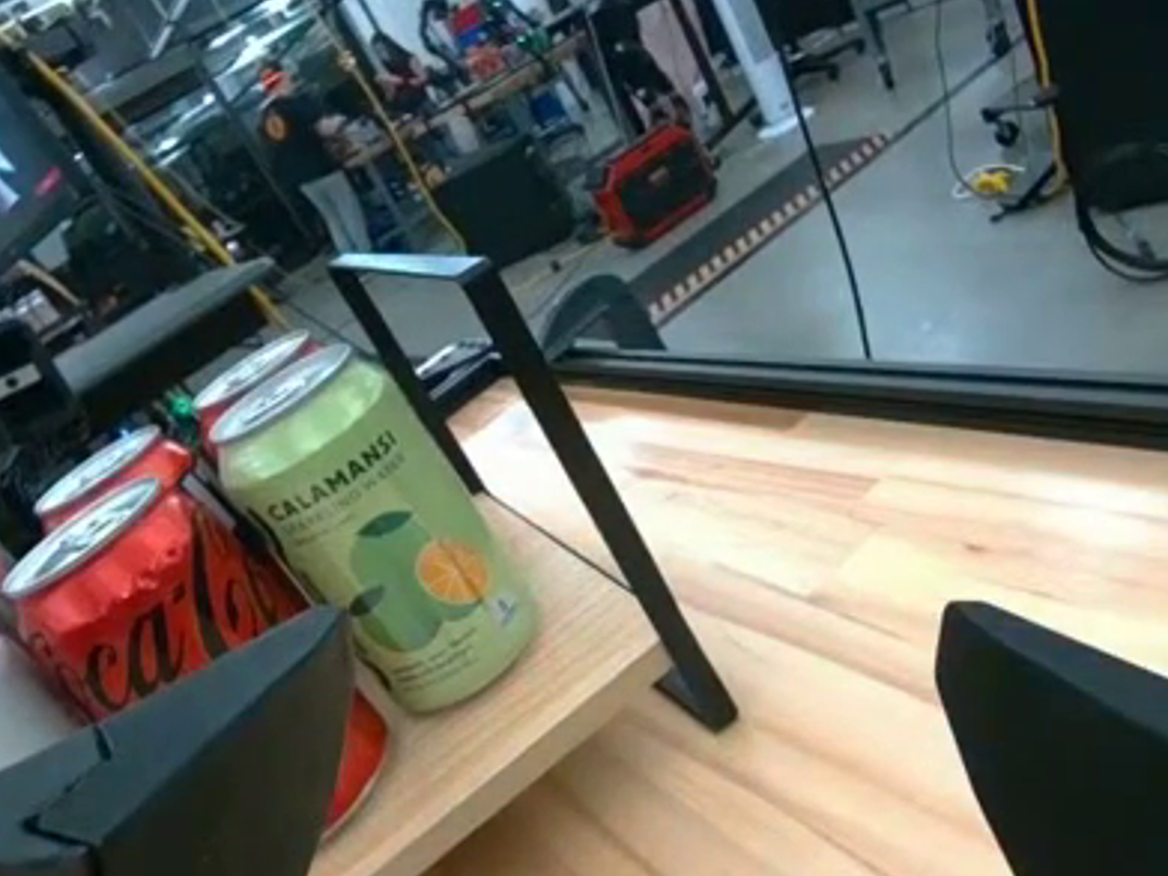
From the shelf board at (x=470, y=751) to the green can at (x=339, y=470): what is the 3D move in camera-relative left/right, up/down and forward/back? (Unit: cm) left: 3.9 / up: 9.1 / back: 1.7
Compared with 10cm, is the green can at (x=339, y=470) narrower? Yes
